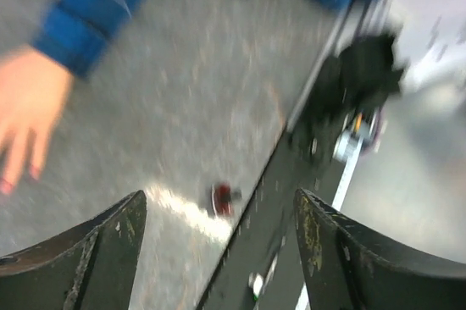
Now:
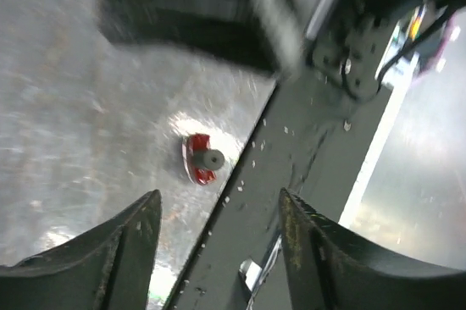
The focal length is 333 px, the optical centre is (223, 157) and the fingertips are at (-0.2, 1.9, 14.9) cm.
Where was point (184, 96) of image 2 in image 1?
[212, 164]
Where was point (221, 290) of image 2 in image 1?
[236, 296]
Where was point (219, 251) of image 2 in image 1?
[234, 267]
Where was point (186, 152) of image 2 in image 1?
[214, 196]
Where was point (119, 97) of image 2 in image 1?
[173, 162]
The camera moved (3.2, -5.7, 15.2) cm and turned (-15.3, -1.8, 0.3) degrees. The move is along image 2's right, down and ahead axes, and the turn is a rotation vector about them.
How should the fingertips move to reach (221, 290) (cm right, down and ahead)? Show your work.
Same point in image 1: (236, 296)
Lens distortion: small
Corrected for the turn = (236, 296) rotated by (15.3, 1.8, -0.3) degrees = (246, 200)
Parallax in y = 200 − 290 = -90 px
Pixels from centre = 200 − 157 = 43 px
Depth = (focal length × move down − pixels from centre × move ahead) ÷ parallax = (333 × (-5.7) − 43 × 15.2) ÷ (-90) = (-1898.1 − 653.6) ÷ (-90) = -2551.7 ÷ (-90) = 28.4 cm
Right of the camera ≈ -0.2 cm
Down from the camera ≈ 11.5 cm
Offset = (right, down, depth) − fingertips = (-0.2, 11.5, 28.4) − (-0.2, 1.9, 14.9) = (0.0, 9.6, 13.5) cm
If I closed now, would that point be between the fingertips? no
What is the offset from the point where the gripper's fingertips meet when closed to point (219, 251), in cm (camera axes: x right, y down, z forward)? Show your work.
Same point in image 1: (234, 267)
Lens distortion: small
Corrected for the turn = (234, 267) rotated by (15.3, 1.8, -0.3) degrees = (244, 174)
Parallax in y = 174 − 251 = -77 px
Pixels from centre = 174 − 157 = 17 px
Depth = (focal length × move down − pixels from centre × move ahead) ÷ parallax = (333 × (-5.7) − 17 × 15.2) ÷ (-77) = (-1898.1 − 258.4) ÷ (-77) = -2156.5 ÷ (-77) = 28.0 cm
Right of the camera = (x − centre x) × depth ÷ focal length = (219 − 223) × 28.0 ÷ 333 = -0.3 cm
Down from the camera = (y − centre y) × depth ÷ focal length = (251 − 157) × 28.0 ÷ 333 = 7.9 cm
Offset = (right, down, depth) − fingertips = (-0.3, 7.9, 28.0) − (-0.2, 1.9, 14.9) = (-0.1, 6.0, 13.1) cm
If I closed now, would that point be between the fingertips? no
